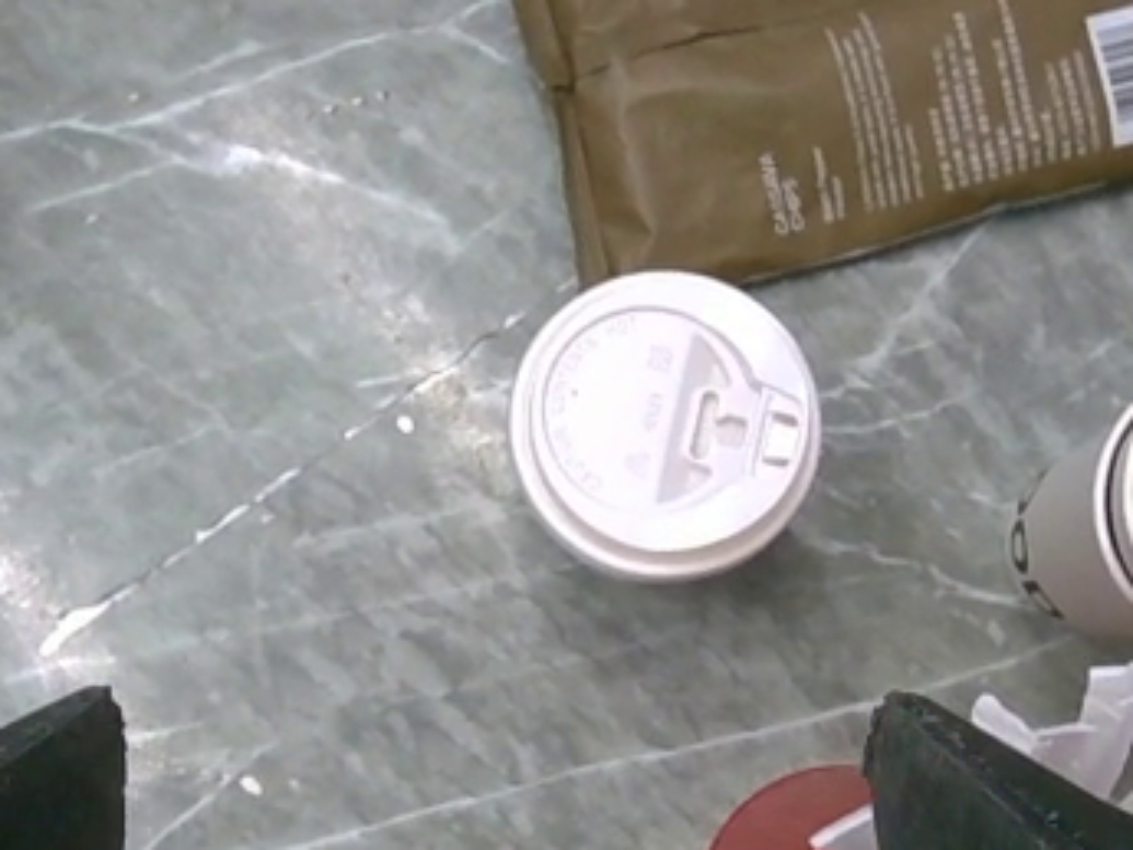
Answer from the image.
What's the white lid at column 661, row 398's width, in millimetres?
About 85 mm.
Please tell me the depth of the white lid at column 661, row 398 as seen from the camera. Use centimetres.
Depth: 36.4 cm.
